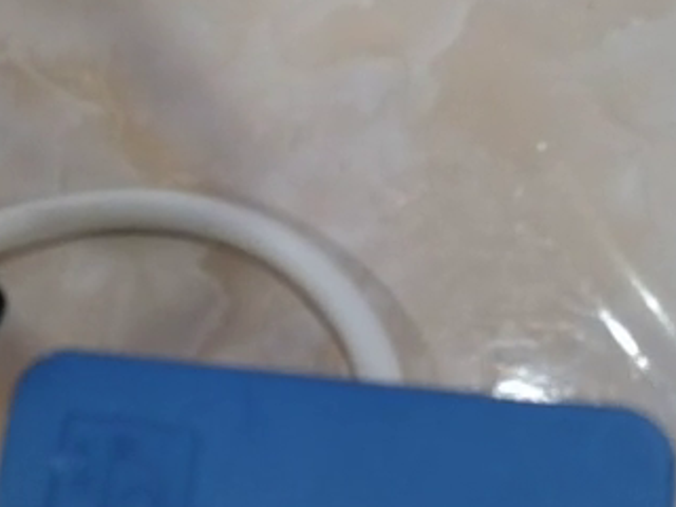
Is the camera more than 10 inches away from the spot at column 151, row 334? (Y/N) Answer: N
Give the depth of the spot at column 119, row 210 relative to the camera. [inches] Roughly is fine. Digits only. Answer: 8
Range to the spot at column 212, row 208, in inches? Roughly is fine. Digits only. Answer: 8
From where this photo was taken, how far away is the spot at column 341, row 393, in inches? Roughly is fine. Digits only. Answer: 4
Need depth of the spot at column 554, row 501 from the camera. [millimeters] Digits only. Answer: 84
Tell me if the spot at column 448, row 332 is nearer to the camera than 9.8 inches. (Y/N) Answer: Y
